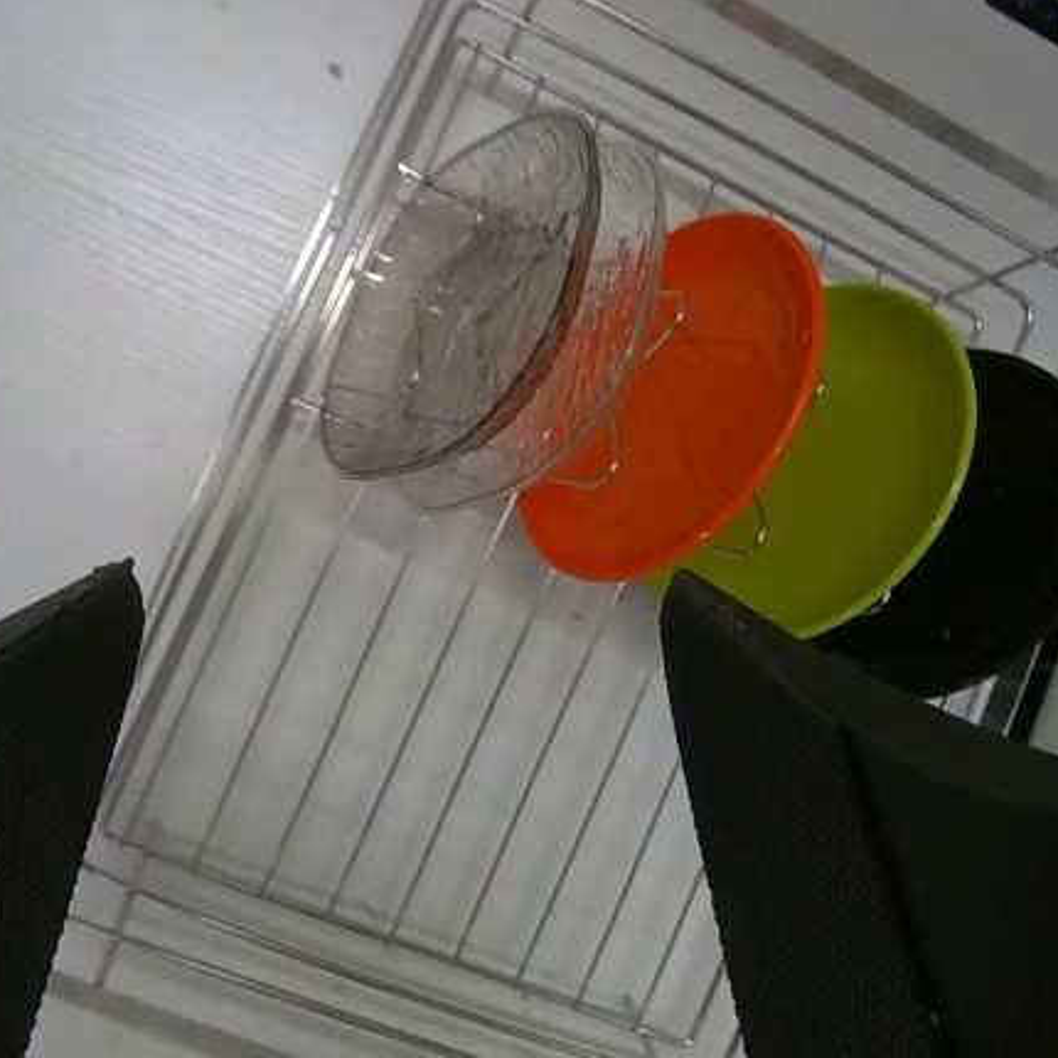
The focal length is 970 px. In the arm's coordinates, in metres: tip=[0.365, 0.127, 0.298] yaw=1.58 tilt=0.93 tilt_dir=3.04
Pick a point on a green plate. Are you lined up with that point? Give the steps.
Green plate: pixel (857, 503)
Spot straight below the gripper: (329, 541)
Offset right in the image ≈ 0.184 m
Offset up in the image ≈ 0.016 m
Image right, in the arm's axes = (cos(yaw), sin(yaw)) = (cos(1.58), sin(1.58)) = (-0.009, 1.000)
Image up, in the arm's axes = (-sin(yaw), cos(yaw)) = (-1.000, -0.009)
Move = offset right × image right + offset up × image up = 0.184 × (-0.009, 1.000) + 0.016 × (-1.000, -0.009) = (-0.018, 0.184) m
New position = tip + move = (0.365, 0.127) + (-0.018, 0.184) = (0.347, 0.311) m
Length of the move = √((-0.018)² + 0.184²) = 0.185 m
Lined up (within 0.02 m)? 0.185 ≥ 0.02, so no
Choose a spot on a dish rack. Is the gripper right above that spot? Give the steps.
Dish rack: pixel (397, 810)
Spot straight below the gripper: (329, 541)
Offset right in the image ≈ 0.032 m
Offset up in the image ≈ -0.121 m
Image right, in the arm's axes = (cos(yaw), sin(yaw)) = (cos(1.58), sin(1.58)) = (-0.009, 1.000)
Image up, in the arm's axes = (-sin(yaw), cos(yaw)) = (-1.000, -0.009)
Move = offset right × image right + offset up × image up = 0.032 × (-0.009, 1.000) + (-0.121) × (-1.000, -0.009) = (0.121, 0.033) m
New position = tip + move = (0.365, 0.127) + (0.121, 0.033) = (0.486, 0.160) m
Length of the move = √(0.121² + 0.033²) = 0.125 m
Lined up (within 0.02 m)? 0.125 ≥ 0.02, so no
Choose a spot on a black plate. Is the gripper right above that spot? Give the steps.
Black plate: pixel (1014, 552)
Spot straight below the gripper: (329, 541)
Offset right in the image ≈ 0.239 m
Offset up in the image ≈ -0.001 m
Image right, in the arm's axes = (cos(yaw), sin(yaw)) = (cos(1.58), sin(1.58)) = (-0.009, 1.000)
Image up, in the arm's axes = (-sin(yaw), cos(yaw)) = (-1.000, -0.009)
Move = offset right × image right + offset up × image up = 0.239 × (-0.009, 1.000) + (-0.001) × (-1.000, -0.009) = (-0.001, 0.239) m
New position = tip + move = (0.365, 0.127) + (-0.001, 0.239) = (0.364, 0.366) m
Length of the move = √((-0.001)² + 0.239²) = 0.239 m
Lined up (within 0.02 m)? 0.239 ≥ 0.02, so no
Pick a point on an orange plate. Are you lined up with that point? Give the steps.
Orange plate: pixel (709, 417)
Spot straight below the gripper: (329, 541)
Offset right in the image ≈ 0.127 m
Offset up in the image ≈ 0.046 m
Image right, in the arm's axes = (cos(yaw), sin(yaw)) = (cos(1.58), sin(1.58)) = (-0.009, 1.000)
Image up, in the arm's axes = (-sin(yaw), cos(yaw)) = (-1.000, -0.009)
Move = offset right × image right + offset up × image up = 0.127 × (-0.009, 1.000) + 0.046 × (-1.000, -0.009) = (-0.047, 0.127) m
New position = tip + move = (0.365, 0.127) + (-0.047, 0.127) = (0.318, 0.254) m
Length of the move = √((-0.047)² + 0.127²) = 0.135 m
Lined up (within 0.02 m)? 0.135 ≥ 0.02, so no
